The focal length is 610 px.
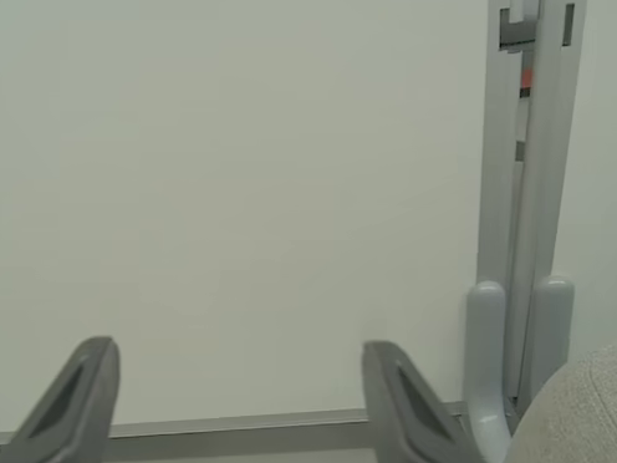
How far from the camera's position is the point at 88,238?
23.71 inches

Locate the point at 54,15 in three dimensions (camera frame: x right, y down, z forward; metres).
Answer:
(-0.220, -0.189, 0.528)

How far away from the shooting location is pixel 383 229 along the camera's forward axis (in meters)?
0.62

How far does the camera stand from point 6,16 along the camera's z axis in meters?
0.53

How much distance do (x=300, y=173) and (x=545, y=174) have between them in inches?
8.83

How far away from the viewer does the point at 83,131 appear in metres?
0.56

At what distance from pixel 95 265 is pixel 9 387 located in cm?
20.3

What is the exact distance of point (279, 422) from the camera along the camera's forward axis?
698mm

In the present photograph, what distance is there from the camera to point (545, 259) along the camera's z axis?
2.073 feet

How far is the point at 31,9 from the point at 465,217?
44.0 centimetres

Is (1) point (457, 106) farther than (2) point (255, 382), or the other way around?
(2) point (255, 382)

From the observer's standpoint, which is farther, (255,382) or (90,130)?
(255,382)

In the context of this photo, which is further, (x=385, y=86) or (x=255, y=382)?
(x=255, y=382)

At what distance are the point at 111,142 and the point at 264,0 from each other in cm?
18.6

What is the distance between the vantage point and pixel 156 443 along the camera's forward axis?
761 mm

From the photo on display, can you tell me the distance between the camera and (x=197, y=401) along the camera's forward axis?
0.68m

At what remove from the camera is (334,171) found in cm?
59.5

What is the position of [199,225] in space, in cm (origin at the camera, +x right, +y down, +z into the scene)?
(-10.7, -0.5, 60.6)

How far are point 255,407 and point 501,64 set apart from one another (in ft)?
1.41

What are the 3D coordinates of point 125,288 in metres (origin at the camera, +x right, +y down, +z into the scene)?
(-0.192, 0.059, 0.626)

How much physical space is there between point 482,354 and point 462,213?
6.06 inches
